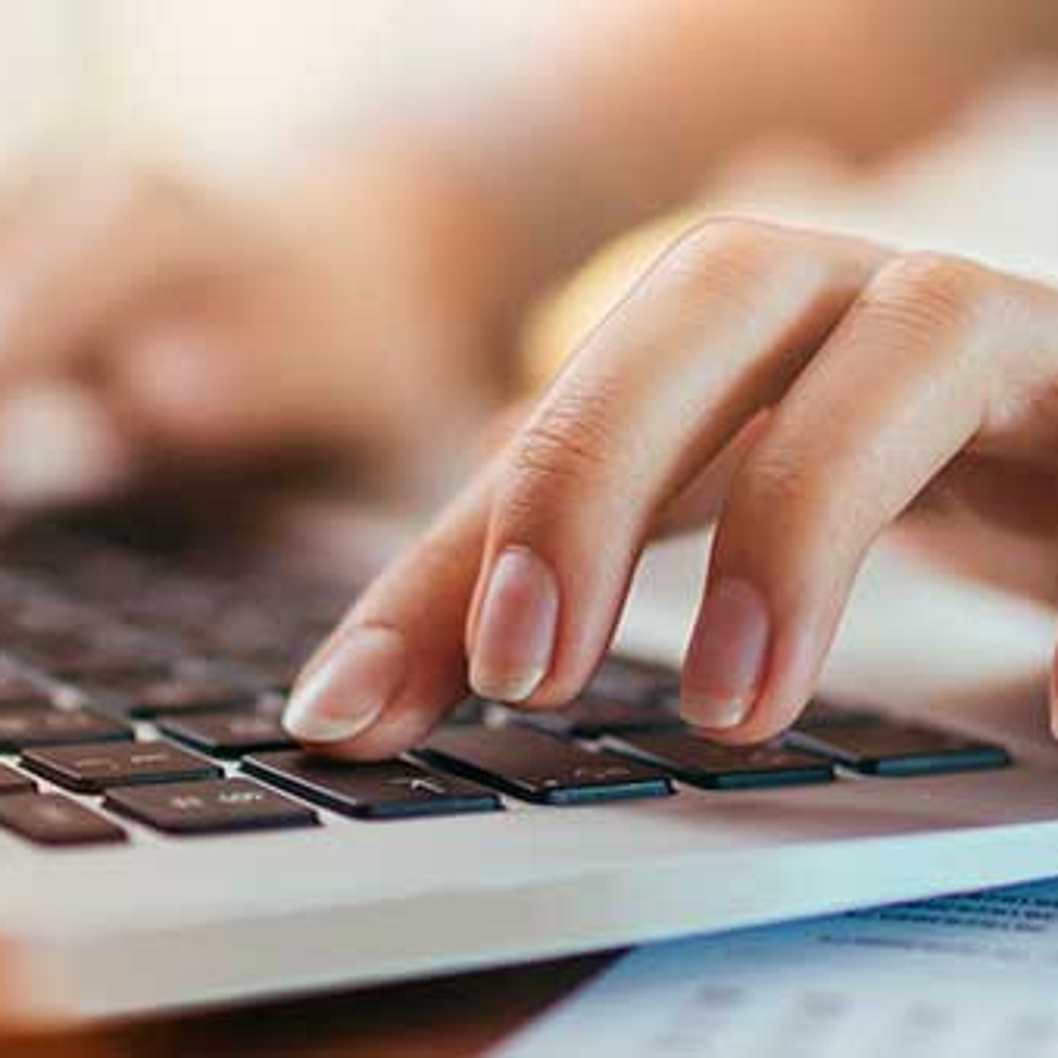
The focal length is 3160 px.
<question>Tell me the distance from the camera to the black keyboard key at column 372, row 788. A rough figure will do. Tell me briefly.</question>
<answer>About 0.26 m from the camera.</answer>
